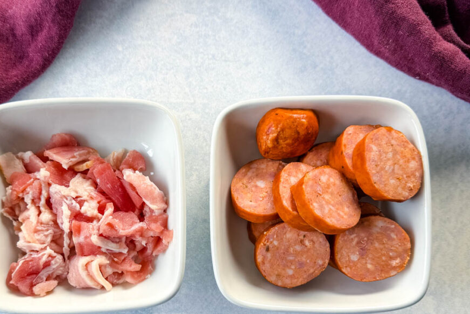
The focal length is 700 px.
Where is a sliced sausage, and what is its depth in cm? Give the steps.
Position in the image: (290, 255)
Edges: (254, 255), (329, 254)
Apparent size = √((329 − 254)² + (255 − 254)²) = 75 px
True size ≈ 3.4 cm
Depth = focal length × true size ÷ apparent size = 700 × 3.4 ÷ 75 = 31.7 cm
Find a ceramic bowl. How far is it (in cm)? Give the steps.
Position in the image: (329, 281)
Edges: (215, 124), (413, 302)
Apparent size = √((413 − 215)² + (302 − 124)²) = 266 px
True size ≈ 11.8 cm
Depth = focal length × true size ÷ apparent size = 700 × 11.8 ÷ 266 = 31.1 cm
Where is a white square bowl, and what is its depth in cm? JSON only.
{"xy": [102, 137], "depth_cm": 33.0}
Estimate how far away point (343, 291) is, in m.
0.316
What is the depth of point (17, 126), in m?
0.318
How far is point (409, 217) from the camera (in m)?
0.310
